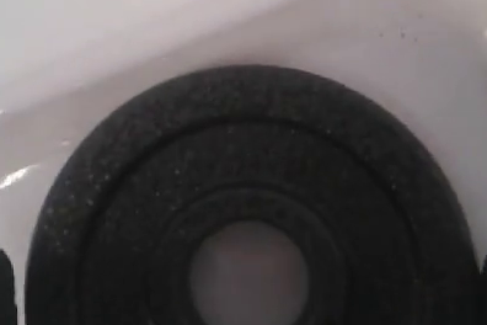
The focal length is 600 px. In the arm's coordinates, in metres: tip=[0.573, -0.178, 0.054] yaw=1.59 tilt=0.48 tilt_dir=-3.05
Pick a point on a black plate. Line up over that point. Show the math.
Black plate: pixel (255, 138)
Where the gripper would land: (249, 285)
Error right in the picture ≈ 0.002 m
Error up in the picture ≈ 0.030 m
Picture right, in the arm's axes = (cos(yaw), sin(yaw)) = (cos(1.59), sin(1.59)) = (-0.019, 1.000)
Picture up, in the arm's axes = (-sin(yaw), cos(yaw)) = (-1.000, -0.019)
Move = error right × picture right + error up × picture up = 0.002 × (-0.019, 1.000) + 0.030 × (-1.000, -0.019) = (-0.030, 0.001) m
Target = tip + move = (0.573, -0.178) + (-0.030, 0.001) = (0.543, -0.177) m
Distance to move = √((-0.030)² + 0.001²) = 0.030 m
Lined up to begin with (within 0.02 m)? 0.030 ≥ 0.02, so no
